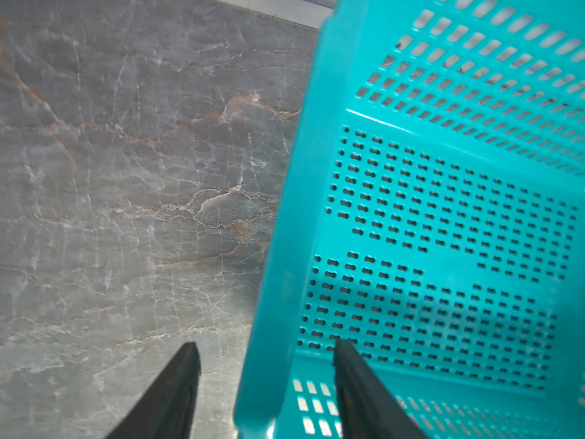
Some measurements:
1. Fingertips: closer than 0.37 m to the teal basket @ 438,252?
yep
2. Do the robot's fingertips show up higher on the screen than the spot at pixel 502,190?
nope
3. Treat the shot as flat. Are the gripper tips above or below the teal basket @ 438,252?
below
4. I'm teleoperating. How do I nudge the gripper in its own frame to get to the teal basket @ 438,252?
0.152 m right; 0.030 m down; 0.109 m forward
